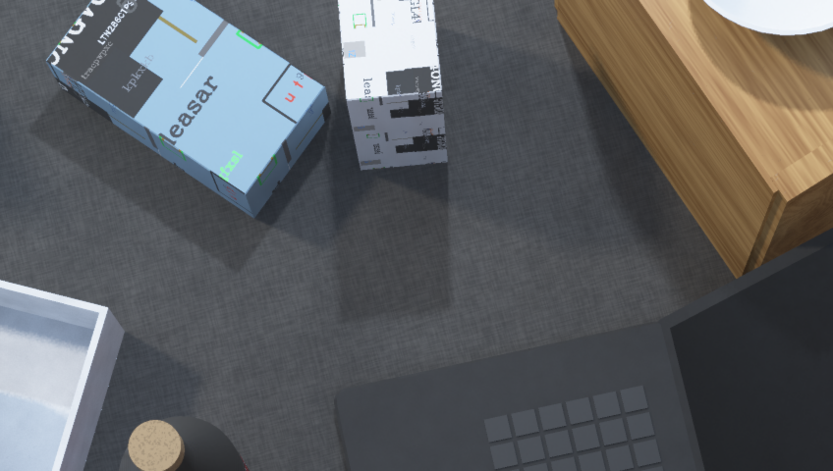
Q1. From where this photo was taken, how far away is the box located at (194, 92) in centimetres? Number only.
A1. 173

Q2. Estimate the distance from the camera to the spot at pixel (714, 294). (Unit: centimetres) Number only.
A2. 168

Q3. Could you check if the spot at pixel (18, 3) is closer to the camera than 87 cm?
A3. No.

